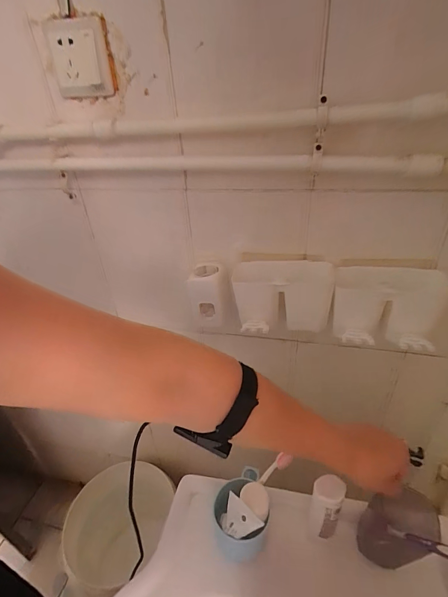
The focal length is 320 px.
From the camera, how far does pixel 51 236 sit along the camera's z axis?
24.87 inches

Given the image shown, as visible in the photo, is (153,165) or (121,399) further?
(153,165)

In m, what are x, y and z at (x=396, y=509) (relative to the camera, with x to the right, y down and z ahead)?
(0.251, 0.307, 0.464)

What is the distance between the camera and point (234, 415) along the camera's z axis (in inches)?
12.24

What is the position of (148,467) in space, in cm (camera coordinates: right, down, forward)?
(-23.5, 52.5, 98.7)

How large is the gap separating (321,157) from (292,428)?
33.5 cm

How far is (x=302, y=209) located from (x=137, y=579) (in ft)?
1.949

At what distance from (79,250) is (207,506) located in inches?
20.74

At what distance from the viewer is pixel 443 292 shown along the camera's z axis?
1.536 feet

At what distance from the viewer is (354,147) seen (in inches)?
16.24

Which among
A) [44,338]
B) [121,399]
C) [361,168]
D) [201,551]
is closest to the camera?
[44,338]

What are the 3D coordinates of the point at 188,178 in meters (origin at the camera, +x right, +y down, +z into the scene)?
(-0.055, -0.186, 0.493)

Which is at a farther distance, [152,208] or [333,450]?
[152,208]

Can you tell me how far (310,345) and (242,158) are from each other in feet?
1.276

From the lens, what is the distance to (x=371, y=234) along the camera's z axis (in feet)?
1.671

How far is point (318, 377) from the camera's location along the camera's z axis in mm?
694

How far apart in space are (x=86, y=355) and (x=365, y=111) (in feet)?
1.280

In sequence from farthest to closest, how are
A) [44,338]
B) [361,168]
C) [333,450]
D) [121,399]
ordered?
[361,168] → [333,450] → [121,399] → [44,338]

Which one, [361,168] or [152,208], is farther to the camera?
[152,208]

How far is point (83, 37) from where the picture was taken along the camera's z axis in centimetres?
43.0

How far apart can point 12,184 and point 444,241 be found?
72.9 centimetres

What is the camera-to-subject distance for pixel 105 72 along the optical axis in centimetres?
45.7

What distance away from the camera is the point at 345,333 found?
53.4 centimetres
